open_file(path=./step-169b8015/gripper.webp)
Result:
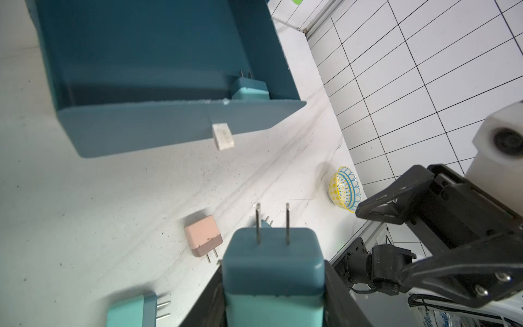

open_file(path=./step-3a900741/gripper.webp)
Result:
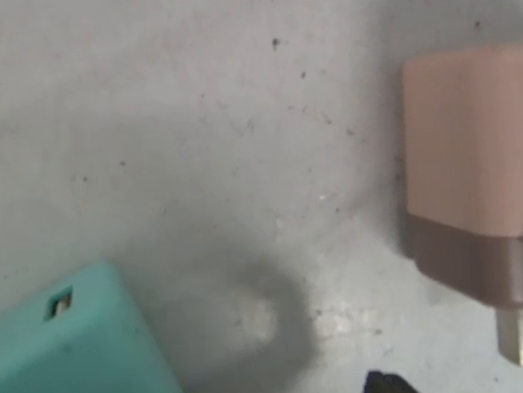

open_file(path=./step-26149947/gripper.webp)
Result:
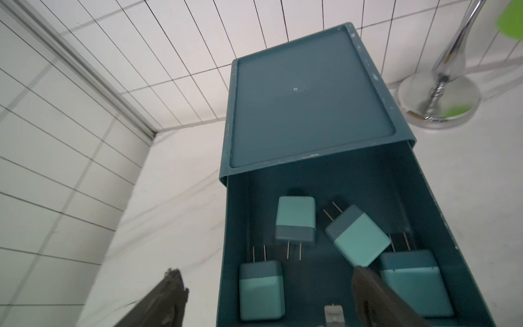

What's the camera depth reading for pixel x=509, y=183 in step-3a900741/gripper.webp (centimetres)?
9.8cm
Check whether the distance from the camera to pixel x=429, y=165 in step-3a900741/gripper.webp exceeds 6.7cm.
yes
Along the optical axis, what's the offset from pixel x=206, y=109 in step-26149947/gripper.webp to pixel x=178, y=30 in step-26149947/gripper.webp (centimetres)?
-17.8cm
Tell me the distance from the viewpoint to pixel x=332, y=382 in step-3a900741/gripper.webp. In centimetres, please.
12.0cm
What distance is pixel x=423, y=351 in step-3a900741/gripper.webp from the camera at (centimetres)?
12.7cm
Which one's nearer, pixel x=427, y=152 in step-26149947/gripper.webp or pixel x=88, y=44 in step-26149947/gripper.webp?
pixel x=427, y=152 in step-26149947/gripper.webp
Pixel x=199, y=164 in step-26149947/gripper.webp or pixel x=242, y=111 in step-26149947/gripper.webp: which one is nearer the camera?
pixel x=242, y=111 in step-26149947/gripper.webp
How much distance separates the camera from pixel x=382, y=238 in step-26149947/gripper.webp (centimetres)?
19.4cm
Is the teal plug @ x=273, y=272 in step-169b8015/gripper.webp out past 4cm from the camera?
yes
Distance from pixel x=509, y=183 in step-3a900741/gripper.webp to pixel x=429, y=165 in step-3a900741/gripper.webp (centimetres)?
1.4cm
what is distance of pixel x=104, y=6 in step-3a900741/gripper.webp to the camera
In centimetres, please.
8.4cm
